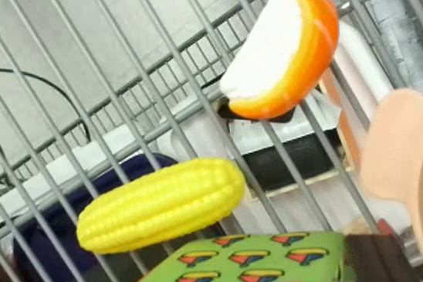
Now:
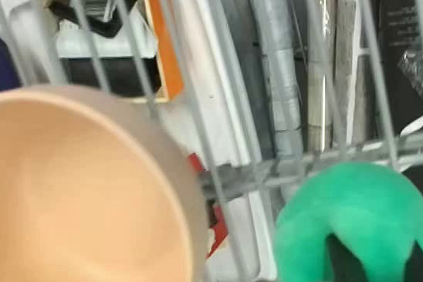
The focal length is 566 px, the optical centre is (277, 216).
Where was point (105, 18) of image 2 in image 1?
hidden
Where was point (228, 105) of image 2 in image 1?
hidden
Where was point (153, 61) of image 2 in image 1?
[333, 132]
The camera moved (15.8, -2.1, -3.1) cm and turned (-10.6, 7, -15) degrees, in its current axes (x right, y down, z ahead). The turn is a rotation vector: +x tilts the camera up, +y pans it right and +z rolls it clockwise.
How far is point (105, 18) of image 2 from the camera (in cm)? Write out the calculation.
Match in image 1: hidden, so can't triangulate
Estimated depth: about 60.1 cm
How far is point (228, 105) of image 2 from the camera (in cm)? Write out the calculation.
Match in image 1: hidden, so can't triangulate
Estimated depth: about 67.5 cm
